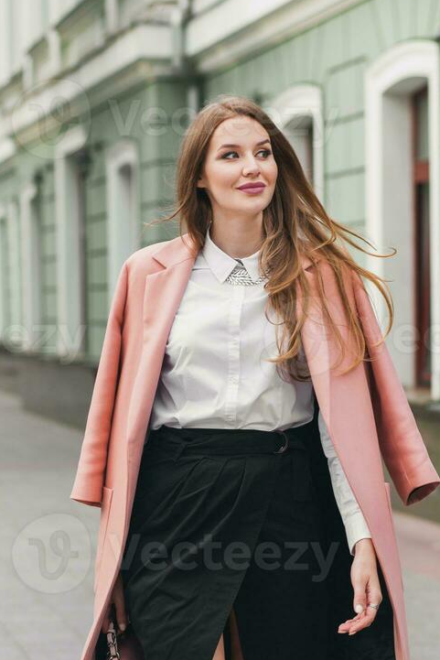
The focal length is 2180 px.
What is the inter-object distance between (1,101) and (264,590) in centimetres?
3147

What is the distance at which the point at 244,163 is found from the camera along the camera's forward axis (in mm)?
4859

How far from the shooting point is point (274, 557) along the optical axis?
4.73m

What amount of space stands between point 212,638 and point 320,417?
55cm

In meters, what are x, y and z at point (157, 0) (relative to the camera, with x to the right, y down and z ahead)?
(-0.61, -3.24, 21.44)

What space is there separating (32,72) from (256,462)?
87.6ft

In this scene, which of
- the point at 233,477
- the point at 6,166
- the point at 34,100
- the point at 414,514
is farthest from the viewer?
the point at 6,166

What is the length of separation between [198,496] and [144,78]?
687 inches

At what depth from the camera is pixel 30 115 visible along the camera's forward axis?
30820 mm

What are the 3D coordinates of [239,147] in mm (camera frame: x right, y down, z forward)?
(43, -408, 4889)

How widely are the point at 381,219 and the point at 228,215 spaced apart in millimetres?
10784

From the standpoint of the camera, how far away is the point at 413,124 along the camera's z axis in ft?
51.5

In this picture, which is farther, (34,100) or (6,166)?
(6,166)

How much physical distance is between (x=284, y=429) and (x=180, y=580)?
1.33 ft

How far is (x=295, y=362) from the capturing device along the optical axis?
4.79m

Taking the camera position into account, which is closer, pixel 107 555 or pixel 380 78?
pixel 107 555

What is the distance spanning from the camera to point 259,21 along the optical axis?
18277mm

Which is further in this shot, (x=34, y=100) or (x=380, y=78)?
(x=34, y=100)

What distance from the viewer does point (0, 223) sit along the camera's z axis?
124 ft

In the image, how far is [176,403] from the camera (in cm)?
485

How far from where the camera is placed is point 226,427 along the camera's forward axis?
4.77 metres

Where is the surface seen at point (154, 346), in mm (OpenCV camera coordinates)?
(-146, 37, 4837)

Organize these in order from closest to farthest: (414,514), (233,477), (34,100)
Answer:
(233,477) < (414,514) < (34,100)
